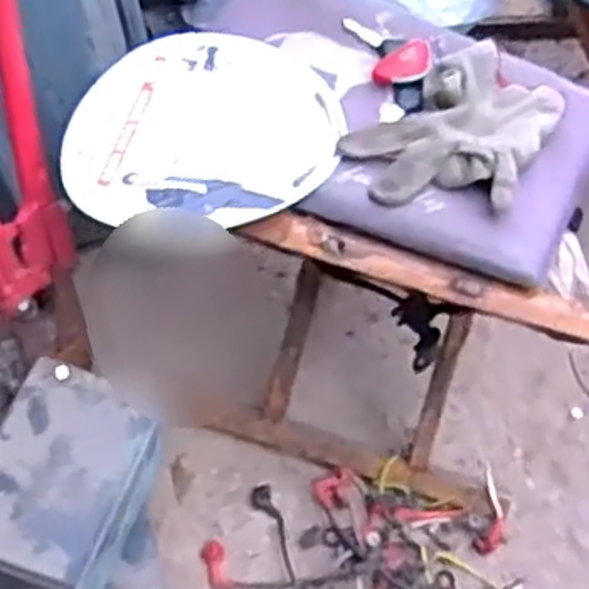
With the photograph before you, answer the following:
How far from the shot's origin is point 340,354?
100.1cm

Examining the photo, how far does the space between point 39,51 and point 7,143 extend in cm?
8.6

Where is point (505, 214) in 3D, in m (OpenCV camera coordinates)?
(0.148, -0.056, 0.695)

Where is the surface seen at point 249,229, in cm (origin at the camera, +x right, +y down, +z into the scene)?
(-3.2, -4.6, 71.0)

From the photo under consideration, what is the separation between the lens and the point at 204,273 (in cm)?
103.4

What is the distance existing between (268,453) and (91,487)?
10.17 inches

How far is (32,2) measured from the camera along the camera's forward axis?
0.801 meters

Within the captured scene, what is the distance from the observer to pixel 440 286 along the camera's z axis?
69.6 centimetres

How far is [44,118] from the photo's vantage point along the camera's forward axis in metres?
0.880

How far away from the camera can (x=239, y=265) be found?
3.406ft

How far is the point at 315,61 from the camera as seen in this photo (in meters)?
0.801

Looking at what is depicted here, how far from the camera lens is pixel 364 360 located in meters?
0.996

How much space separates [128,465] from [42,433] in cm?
6.3

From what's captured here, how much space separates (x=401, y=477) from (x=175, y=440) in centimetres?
20.8

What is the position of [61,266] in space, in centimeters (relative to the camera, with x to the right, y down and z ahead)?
(-19.8, -2.4, 85.4)

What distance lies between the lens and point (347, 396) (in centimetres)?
96.7

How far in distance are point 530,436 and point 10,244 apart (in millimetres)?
516

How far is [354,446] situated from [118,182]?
35.0cm
